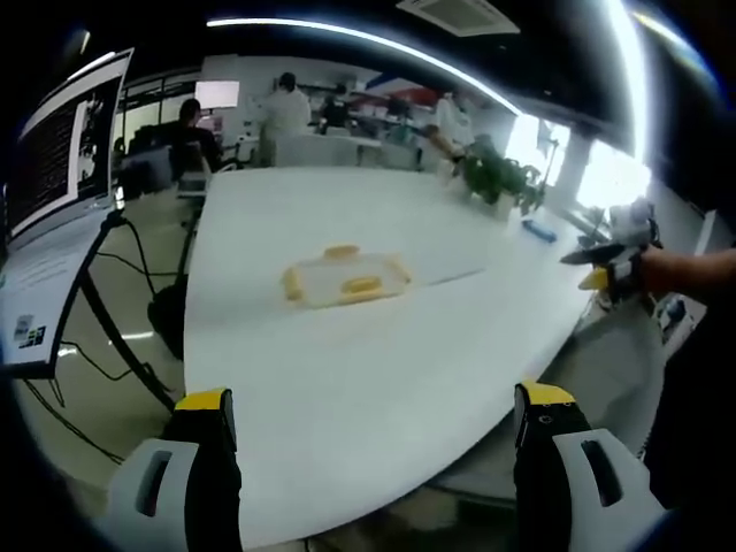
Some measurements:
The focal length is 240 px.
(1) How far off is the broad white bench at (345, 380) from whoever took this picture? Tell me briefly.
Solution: Depth: 253 millimetres.
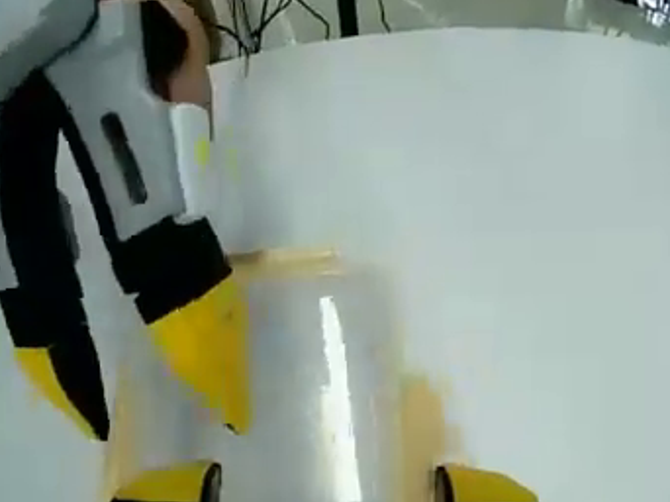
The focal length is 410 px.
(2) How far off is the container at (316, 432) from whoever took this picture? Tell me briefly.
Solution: Depth: 201 millimetres.
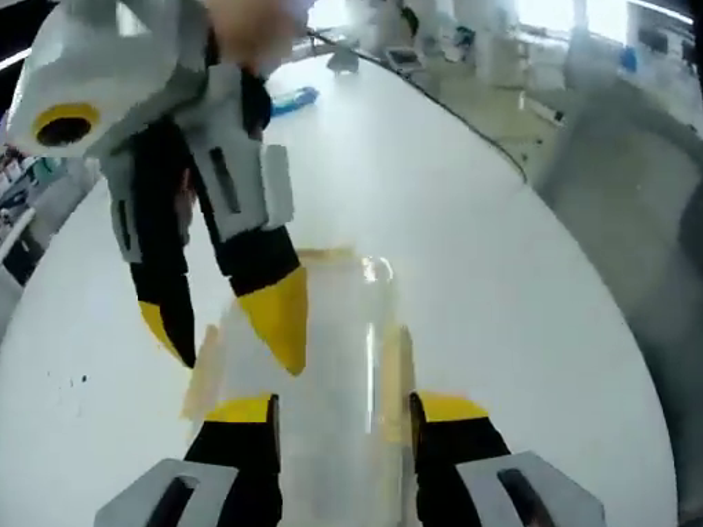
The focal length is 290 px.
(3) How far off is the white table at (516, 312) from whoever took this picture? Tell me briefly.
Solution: Depth: 216 millimetres.
